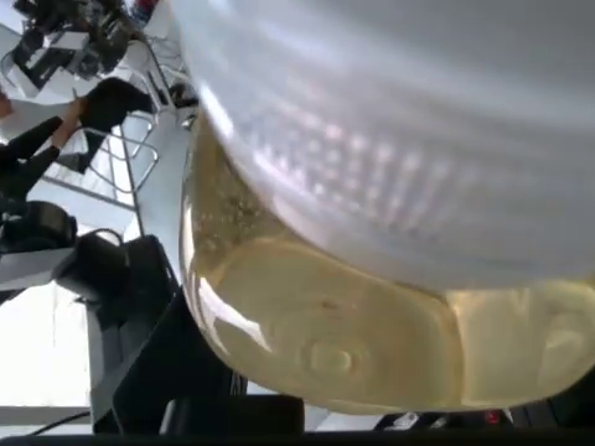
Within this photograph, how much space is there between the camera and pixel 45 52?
1.410 m

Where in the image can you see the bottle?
[428, 248]

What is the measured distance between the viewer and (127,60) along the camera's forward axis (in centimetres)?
171.9

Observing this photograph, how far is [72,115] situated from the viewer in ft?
7.969

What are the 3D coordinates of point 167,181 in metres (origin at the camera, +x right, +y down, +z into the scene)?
(-0.794, -0.258, 2.566)

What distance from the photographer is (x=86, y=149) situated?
103.67 inches

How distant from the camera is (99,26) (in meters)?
1.531

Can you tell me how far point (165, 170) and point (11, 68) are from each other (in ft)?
4.036

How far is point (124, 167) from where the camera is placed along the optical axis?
2944mm

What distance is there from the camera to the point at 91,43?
1.499 meters

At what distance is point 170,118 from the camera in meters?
1.999

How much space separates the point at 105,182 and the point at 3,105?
79.4 centimetres

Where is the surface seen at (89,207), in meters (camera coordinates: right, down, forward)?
(-1.299, -0.098, 2.637)
